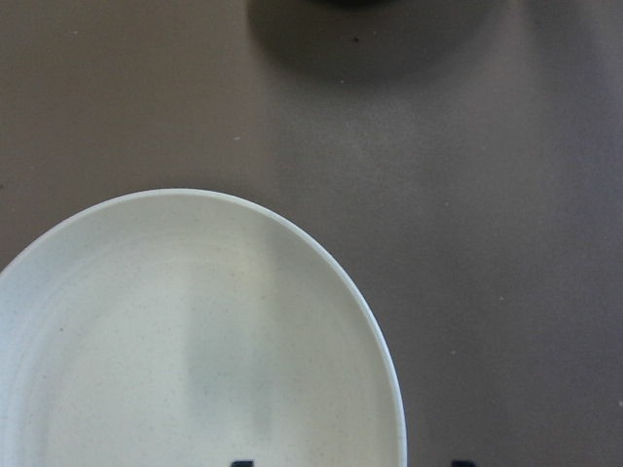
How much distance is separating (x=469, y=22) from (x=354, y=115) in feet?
0.245

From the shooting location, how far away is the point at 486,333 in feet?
0.617

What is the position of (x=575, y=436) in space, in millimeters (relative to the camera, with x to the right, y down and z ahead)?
(101, 79, 173)

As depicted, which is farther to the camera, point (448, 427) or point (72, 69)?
point (72, 69)

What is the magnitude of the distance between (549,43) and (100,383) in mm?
267

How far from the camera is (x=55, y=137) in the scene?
0.824 ft

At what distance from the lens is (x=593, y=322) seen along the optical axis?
0.596 feet

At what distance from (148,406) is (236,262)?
0.246 ft

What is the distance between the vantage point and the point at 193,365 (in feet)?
0.667

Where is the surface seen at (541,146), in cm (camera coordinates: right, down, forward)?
(10.4, -3.9, 20.4)

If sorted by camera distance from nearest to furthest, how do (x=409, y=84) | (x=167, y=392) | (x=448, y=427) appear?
1. (x=448, y=427)
2. (x=167, y=392)
3. (x=409, y=84)

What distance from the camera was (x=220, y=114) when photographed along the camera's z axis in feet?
0.778

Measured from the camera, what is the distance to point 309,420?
0.620 ft

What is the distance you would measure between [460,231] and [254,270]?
9.5 cm

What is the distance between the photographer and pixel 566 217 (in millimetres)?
194

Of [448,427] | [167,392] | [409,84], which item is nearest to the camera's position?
[448,427]

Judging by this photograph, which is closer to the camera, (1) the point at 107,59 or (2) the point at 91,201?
(2) the point at 91,201

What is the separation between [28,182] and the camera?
0.811ft

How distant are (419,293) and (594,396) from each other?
77mm

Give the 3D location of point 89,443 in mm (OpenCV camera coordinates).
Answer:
(-101, 95, 202)

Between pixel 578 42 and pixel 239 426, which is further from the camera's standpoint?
pixel 578 42

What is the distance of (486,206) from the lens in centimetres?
20.1

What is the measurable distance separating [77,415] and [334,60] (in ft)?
0.697
